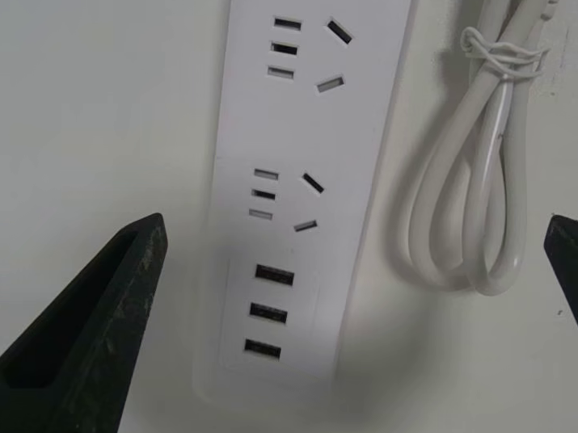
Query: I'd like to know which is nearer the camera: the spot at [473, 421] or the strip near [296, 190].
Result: the strip near [296, 190]
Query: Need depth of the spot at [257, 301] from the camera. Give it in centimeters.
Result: ~17.2 centimeters
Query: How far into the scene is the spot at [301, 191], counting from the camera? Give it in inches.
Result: ~6.1 inches
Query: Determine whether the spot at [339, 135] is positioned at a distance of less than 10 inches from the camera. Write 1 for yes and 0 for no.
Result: 1
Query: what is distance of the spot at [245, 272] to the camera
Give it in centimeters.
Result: ~17.0 centimeters
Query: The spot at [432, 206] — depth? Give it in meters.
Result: ~0.164 meters
